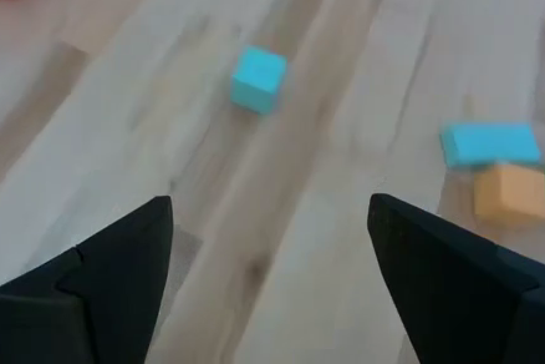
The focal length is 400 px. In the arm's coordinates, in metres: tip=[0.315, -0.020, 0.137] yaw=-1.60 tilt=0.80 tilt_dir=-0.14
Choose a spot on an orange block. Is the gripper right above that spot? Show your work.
Orange block: pixel (510, 200)
Where the gripper would land: (224, 281)
Offset right in the image ≈ 0.173 m
Offset up in the image ≈ 0.044 m
Image right, in the arm's axes = (cos(yaw), sin(yaw)) = (cos(-1.60), sin(-1.60)) = (-0.029, -1.000)
Image up, in the arm's axes = (-sin(yaw), cos(yaw)) = (1.000, -0.029)
Move = offset right × image right + offset up × image up = 0.173 × (-0.029, -1.000) + 0.044 × (1.000, -0.029) = (0.039, -0.174) m
Goal = tip + move = (0.315, -0.020) + (0.039, -0.174) = (0.354, -0.194) m
Length of the move = √(0.039² + (-0.174)²) = 0.178 m
Lined up (within 0.02 m)? 0.178 ≥ 0.02, so no
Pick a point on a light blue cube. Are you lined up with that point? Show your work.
Light blue cube: pixel (259, 75)
Where the gripper would land: (224, 281)
Offset right in the image ≈ 0.019 m
Offset up in the image ≈ 0.126 m
Image right, in the arm's axes = (cos(yaw), sin(yaw)) = (cos(-1.60), sin(-1.60)) = (-0.029, -1.000)
Image up, in the arm's axes = (-sin(yaw), cos(yaw)) = (1.000, -0.029)
Move = offset right × image right + offset up × image up = 0.019 × (-0.029, -1.000) + 0.126 × (1.000, -0.029) = (0.125, -0.023) m
Goal = tip + move = (0.315, -0.020) + (0.125, -0.023) = (0.440, -0.043) m
Length of the move = √(0.125² + (-0.023)²) = 0.127 m
Lined up (within 0.02 m)? 0.127 ≥ 0.02, so no
